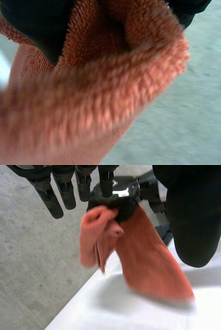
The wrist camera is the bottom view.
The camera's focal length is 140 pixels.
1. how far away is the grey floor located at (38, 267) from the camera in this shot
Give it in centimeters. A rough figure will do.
61cm
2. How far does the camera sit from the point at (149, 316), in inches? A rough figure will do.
13in
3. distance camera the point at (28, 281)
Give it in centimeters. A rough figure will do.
57cm
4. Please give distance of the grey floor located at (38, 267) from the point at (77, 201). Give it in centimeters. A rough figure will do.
47cm
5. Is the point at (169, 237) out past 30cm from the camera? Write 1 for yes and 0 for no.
1
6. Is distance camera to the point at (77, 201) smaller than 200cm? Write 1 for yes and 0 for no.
1
